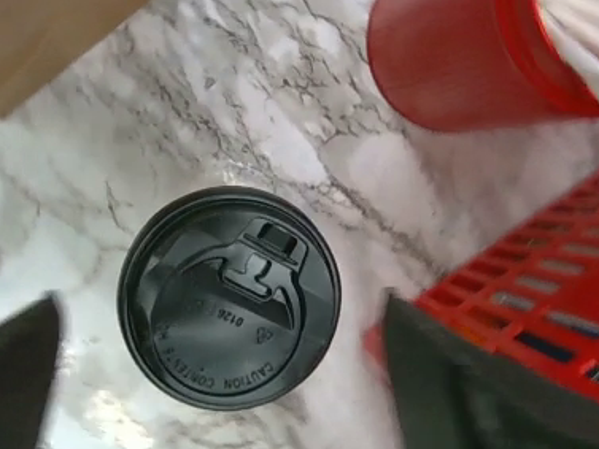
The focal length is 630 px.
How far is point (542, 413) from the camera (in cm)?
7.8
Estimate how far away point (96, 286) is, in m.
0.35
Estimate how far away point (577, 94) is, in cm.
22.2
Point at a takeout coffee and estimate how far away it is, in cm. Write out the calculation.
Location: (229, 299)
Edges: (229, 186), (229, 410)
Size in pixels = 410 - 186 = 224 px
True size ~ 8.8 cm
Depth = focal length * true size / size in pixels = 630 * 8.8 / 224 = 24.8 cm
